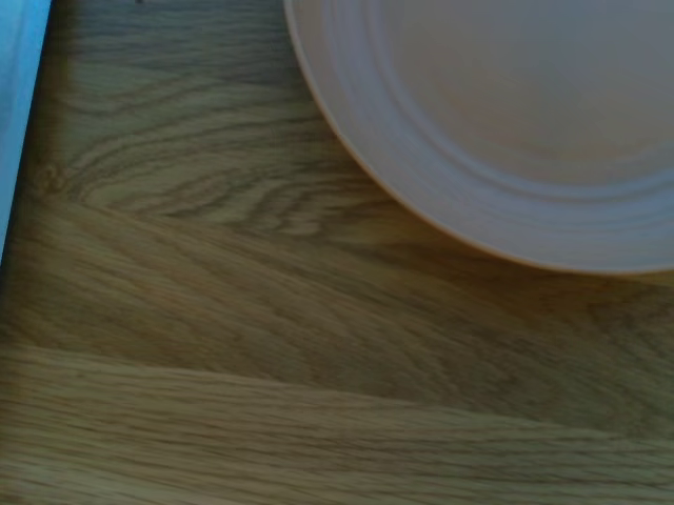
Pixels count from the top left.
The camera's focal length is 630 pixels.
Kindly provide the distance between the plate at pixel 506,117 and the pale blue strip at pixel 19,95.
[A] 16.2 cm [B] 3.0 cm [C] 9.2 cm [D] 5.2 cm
A
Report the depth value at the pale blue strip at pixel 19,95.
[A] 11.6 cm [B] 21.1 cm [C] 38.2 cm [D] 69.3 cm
B
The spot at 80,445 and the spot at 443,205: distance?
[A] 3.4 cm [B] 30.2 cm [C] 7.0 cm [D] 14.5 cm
D
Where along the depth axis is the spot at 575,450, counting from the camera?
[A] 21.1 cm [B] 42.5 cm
A
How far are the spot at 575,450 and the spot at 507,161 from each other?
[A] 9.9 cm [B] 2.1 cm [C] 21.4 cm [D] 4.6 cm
A
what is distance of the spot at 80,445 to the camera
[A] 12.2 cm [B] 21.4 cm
B
